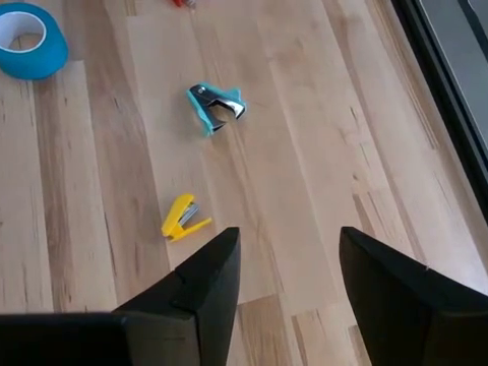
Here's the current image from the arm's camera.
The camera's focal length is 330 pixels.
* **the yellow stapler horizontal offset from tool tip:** left: 7.7 centimetres
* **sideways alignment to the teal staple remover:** left: 6.4 centimetres
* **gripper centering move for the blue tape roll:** left: 23.0 centimetres / up: 9.0 centimetres
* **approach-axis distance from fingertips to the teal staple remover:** 22.2 centimetres
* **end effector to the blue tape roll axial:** 22.2 centimetres
